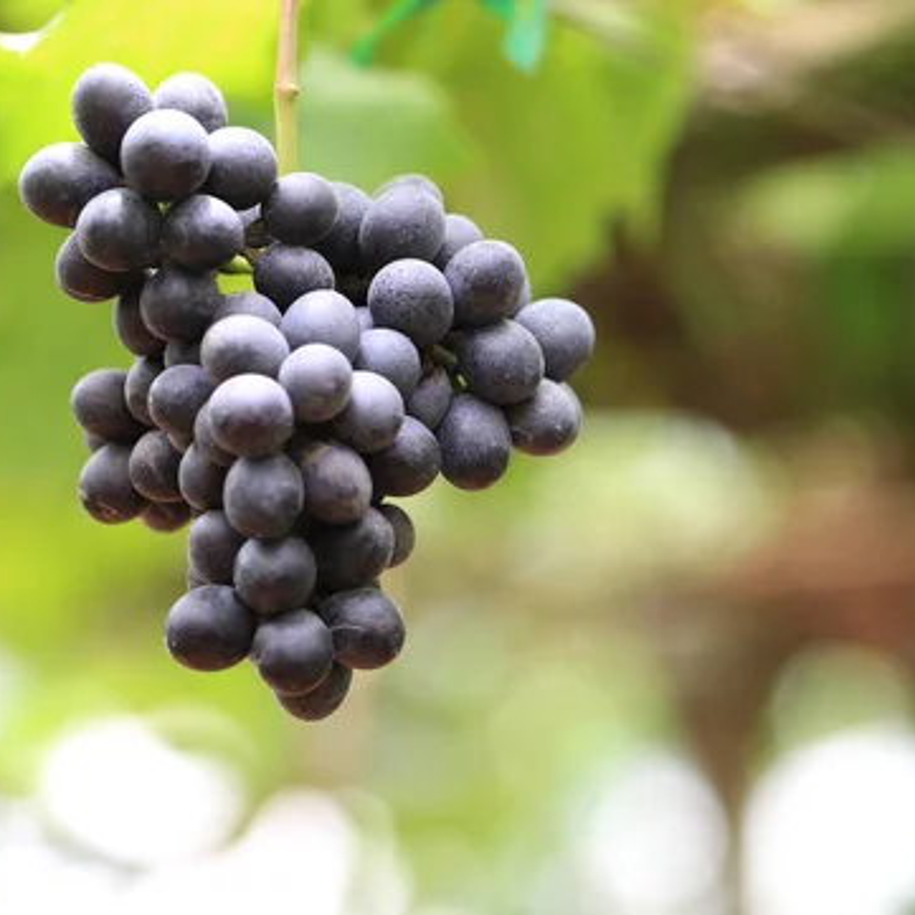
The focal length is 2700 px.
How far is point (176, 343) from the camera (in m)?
0.62
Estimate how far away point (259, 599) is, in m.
0.60
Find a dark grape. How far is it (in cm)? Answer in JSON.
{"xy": [107, 107], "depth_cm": 61.9}
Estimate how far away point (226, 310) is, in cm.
61.7
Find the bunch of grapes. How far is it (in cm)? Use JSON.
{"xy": [287, 373], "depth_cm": 59.7}
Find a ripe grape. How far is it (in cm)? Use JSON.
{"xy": [64, 181], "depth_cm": 62.2}
